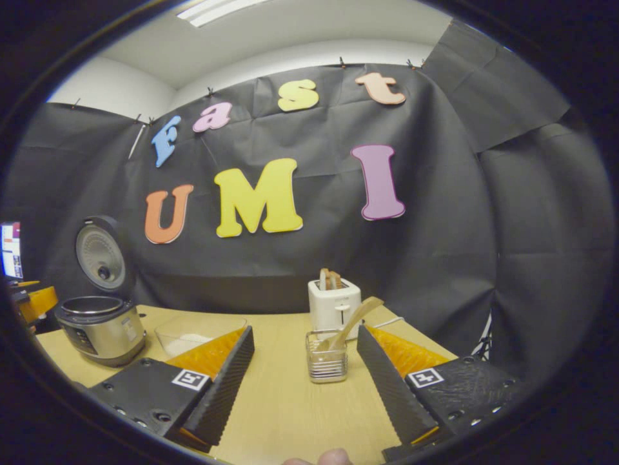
Tell me the depth offset from the spot at (451,206) to the spot at (287,313). Measure in cm.
about 12.4cm

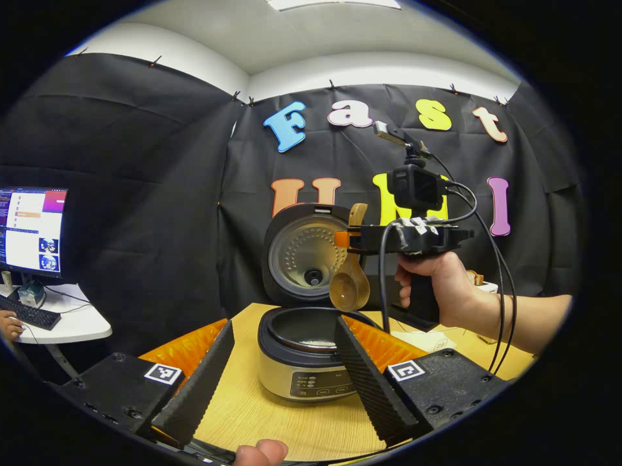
Tell me the depth offset from the spot at (422,175) to the spot at (243,114). Measure in cm.
about 79.3cm

